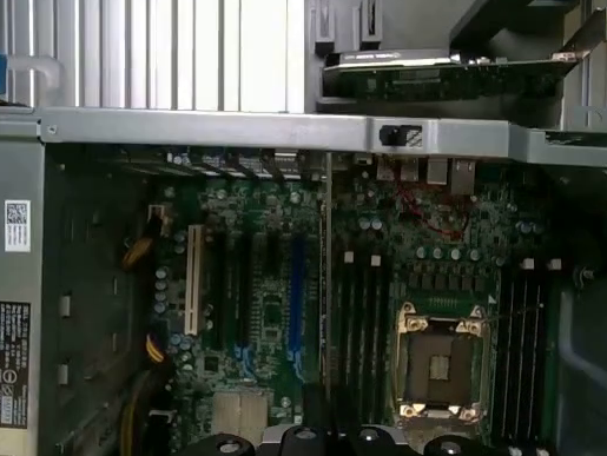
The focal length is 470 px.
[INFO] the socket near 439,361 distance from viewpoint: 373 millimeters
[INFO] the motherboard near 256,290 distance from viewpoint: 374 millimeters
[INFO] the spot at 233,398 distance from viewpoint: 369 millimeters
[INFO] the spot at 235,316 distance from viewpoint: 374 millimeters
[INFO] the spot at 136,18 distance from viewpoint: 383 millimeters
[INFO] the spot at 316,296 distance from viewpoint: 373 millimeters
